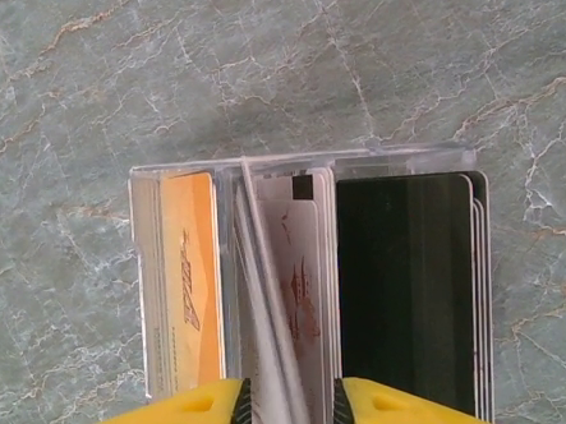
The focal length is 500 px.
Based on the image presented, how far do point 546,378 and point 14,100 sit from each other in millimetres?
240

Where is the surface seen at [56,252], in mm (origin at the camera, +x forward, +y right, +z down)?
(219, -99, 18)

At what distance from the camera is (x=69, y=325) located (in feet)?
0.721

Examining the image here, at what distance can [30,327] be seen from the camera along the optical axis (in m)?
0.226

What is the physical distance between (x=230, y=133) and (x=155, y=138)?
1.29 inches

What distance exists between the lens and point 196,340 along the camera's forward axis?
164 millimetres

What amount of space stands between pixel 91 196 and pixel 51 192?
0.020 m

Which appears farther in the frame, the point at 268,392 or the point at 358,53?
the point at 358,53

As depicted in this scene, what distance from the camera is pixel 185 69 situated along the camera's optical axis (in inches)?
7.76

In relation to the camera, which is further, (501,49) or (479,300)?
(501,49)

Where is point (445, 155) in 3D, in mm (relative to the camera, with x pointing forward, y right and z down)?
(171, 56, -20)

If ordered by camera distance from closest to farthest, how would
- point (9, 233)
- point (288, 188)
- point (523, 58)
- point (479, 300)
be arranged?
1. point (479, 300)
2. point (288, 188)
3. point (523, 58)
4. point (9, 233)

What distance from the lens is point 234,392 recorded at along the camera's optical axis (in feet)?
0.272

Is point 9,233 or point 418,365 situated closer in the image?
point 418,365

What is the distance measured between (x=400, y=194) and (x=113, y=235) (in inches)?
5.33

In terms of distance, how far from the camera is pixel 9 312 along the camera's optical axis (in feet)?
0.751

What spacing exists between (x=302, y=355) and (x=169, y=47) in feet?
0.434

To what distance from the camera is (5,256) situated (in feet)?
0.747

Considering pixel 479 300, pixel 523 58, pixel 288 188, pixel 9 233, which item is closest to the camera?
pixel 479 300

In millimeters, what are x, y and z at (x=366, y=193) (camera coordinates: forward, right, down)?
(130, 22, -5)

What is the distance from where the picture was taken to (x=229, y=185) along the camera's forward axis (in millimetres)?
147

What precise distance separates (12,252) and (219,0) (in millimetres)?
144

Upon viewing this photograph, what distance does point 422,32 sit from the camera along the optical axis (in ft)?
0.561
